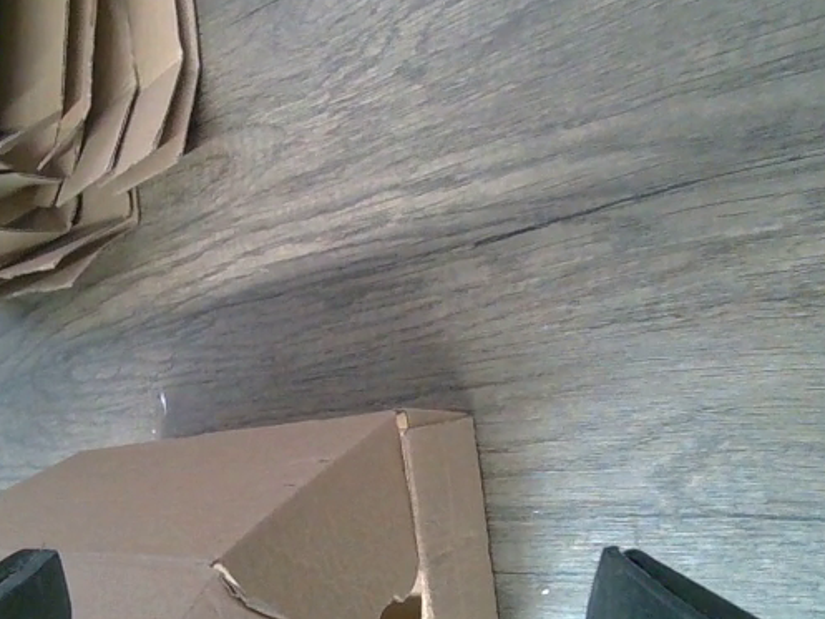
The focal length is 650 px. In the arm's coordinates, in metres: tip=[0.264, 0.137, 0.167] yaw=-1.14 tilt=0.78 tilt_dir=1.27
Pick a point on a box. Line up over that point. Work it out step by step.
Box: at (279, 578)
Going straight down, the gripper lands at: (598, 472)
Gap right in the picture: about -0.039 m
Gap up in the picture: about -0.014 m
Picture right, in the arm's axes = (cos(yaw), sin(yaw)) = (cos(-1.14), sin(-1.14)) = (0.418, -0.909)
Picture up, in the arm's axes = (-sin(yaw), cos(yaw)) = (0.909, 0.418)
Move = gap right * picture right + gap up * picture up = -0.039 * (0.418, -0.909) + (-0.014) * (0.909, 0.418) = (-0.029, 0.030) m
New position = tip + move = (0.264, 0.137) + (-0.029, 0.030) = (0.235, 0.167) m
Distance to move = sqrt((-0.029)^2 + 0.030^2) = 0.042 m
Already lined up (within 0.02 m)? 0.042 >= 0.02, so no
